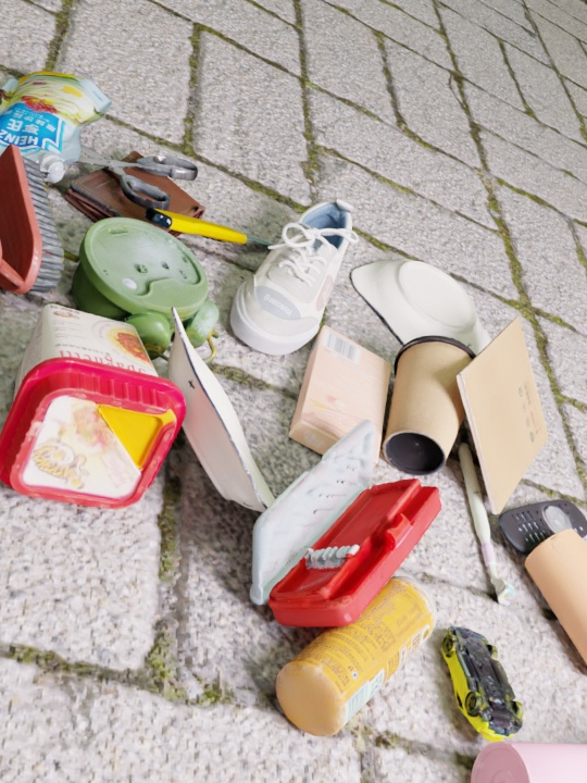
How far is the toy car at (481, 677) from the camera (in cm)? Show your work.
Edges: (453, 627), (504, 739)
Physical span across the view: about 10.0 cm
Apparent span = sqrt((504 - 453)^2 + (739 - 627)^2) = 123 px
Focal length: about 1000 px
Depth = focal length * physical span / apparent span = 1000 * 10.0 / 123 = 81.3 cm
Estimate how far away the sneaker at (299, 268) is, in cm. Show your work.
Edges: (325, 201), (265, 354)
Physical span across the view: about 16.8 cm
Apparent span = sqrt((325 - 265)^2 + (354 - 201)^2) = 164 px
Depth = focal length * physical span / apparent span = 1000 * 16.8 / 164 = 102.4 cm
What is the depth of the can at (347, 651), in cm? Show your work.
Edges: (420, 590), (290, 721)
Physical span across the view: about 13.8 cm
Apparent span = sqrt((420 - 290)^2 + (721 - 590)^2) = 185 px
Depth = focal length * physical span / apparent span = 1000 * 13.8 / 185 = 74.6 cm
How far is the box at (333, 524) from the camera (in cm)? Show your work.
Edges: (411, 478), (277, 622)
Physical span across the view: about 15.7 cm
Apparent span = sqrt((411 - 277)^2 + (622 - 478)^2) = 197 px
Depth = focal length * physical span / apparent span = 1000 * 15.7 / 197 = 79.7 cm
